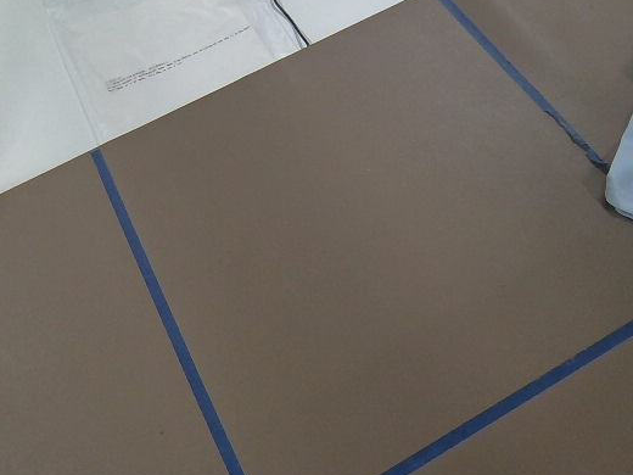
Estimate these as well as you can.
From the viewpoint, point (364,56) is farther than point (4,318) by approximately 8.9 cm.
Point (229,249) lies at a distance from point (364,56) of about 25.0 cm.
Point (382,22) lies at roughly 60.9 cm from the camera.
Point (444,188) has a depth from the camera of 51.6 cm.
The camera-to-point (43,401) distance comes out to 46.6 cm.
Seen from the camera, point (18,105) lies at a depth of 74.6 cm.
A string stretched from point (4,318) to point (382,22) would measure 47.3 cm.
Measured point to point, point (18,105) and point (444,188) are 57.2 cm apart.
